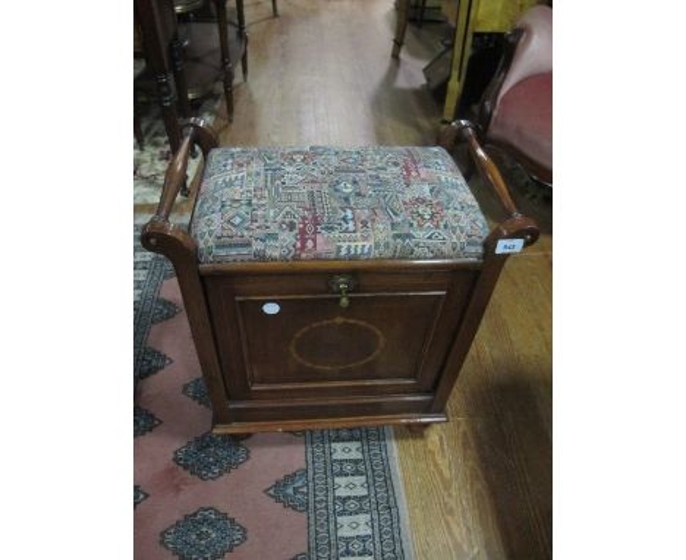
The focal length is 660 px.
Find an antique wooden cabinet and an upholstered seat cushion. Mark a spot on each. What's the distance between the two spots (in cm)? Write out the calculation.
Antique wooden cabinet: pixel (333, 279), depth ≈ 100.6 cm
Upholstered seat cushion: pixel (334, 205), depth ≈ 101.7 cm
Difference across the image ≈ 11.3 cm
Depth difference = 101.7 - 100.6 = 1.1 cm
Distance = sqrt(difference across the image^2 + depth difference^2) = sqrt(11.3^2 + 1.1^2) = 11.4 cm
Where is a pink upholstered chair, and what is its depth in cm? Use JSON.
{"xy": [524, 96], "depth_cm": 179.3}
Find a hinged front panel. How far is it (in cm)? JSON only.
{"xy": [334, 332], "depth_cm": 112.0}
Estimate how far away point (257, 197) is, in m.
1.026
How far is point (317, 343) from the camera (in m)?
1.140
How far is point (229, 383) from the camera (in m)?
1.199
